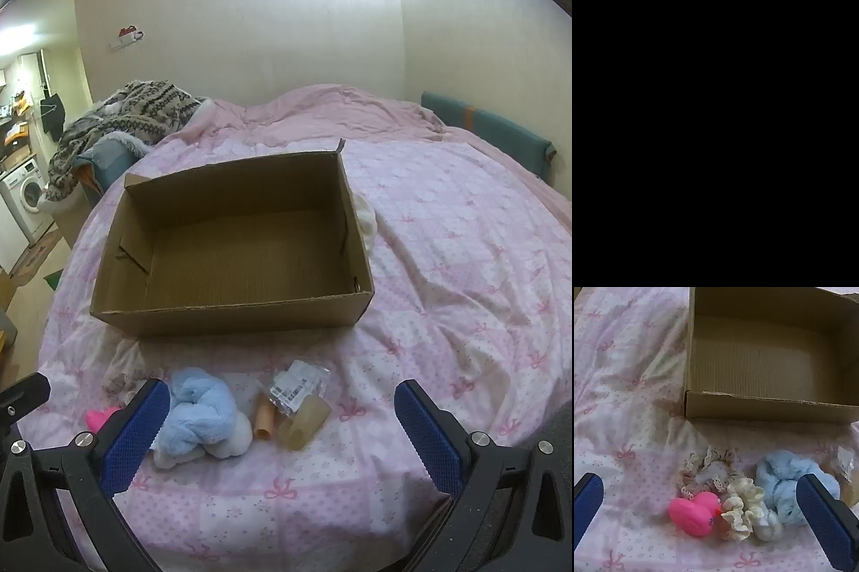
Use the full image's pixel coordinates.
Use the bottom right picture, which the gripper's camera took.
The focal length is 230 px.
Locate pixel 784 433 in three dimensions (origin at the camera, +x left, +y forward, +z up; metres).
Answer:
(-0.093, 0.305, -0.006)

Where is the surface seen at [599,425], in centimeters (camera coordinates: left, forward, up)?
(14.0, 25.2, 0.2)

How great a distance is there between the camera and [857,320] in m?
0.302

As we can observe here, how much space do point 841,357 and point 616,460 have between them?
0.400m

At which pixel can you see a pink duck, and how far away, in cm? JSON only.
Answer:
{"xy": [693, 513], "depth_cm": 20.0}

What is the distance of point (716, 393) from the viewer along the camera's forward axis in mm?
216

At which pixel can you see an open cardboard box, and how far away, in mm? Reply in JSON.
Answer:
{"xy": [781, 410], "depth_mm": 260}

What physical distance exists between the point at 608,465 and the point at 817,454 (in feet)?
0.870

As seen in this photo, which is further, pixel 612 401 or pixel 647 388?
pixel 647 388

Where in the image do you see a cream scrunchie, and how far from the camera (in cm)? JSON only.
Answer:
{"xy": [745, 512], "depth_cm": 21.1}

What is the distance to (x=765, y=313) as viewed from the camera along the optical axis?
33.8 centimetres

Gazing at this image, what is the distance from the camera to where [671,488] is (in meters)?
0.242

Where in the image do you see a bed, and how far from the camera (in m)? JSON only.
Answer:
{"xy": [635, 362], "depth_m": 0.328}

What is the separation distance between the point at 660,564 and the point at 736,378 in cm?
26.1

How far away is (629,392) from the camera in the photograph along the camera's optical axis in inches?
11.95

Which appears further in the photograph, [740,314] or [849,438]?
[740,314]

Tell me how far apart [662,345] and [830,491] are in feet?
1.071

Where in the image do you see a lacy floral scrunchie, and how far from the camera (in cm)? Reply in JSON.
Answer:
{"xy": [710, 470], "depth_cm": 26.5}

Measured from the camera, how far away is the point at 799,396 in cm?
33.8

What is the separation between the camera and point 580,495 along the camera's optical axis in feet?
0.271

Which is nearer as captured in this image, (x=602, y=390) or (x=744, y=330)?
(x=602, y=390)

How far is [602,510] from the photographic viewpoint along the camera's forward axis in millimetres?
214
